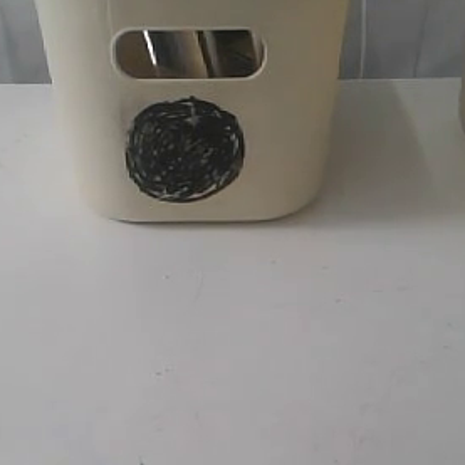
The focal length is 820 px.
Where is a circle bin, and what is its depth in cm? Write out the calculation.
Location: (167, 150)
Opposite edges: (54, 95), (334, 95)
Size in pixels = 334 - 54 = 280 px
Actual size ≈ 15.6 cm
Depth = focal length * actual size / size in pixels = 820 * 15.6 / 280 = 45.7 cm
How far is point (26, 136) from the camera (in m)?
0.610
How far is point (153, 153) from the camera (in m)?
0.460
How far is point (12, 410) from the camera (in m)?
0.369
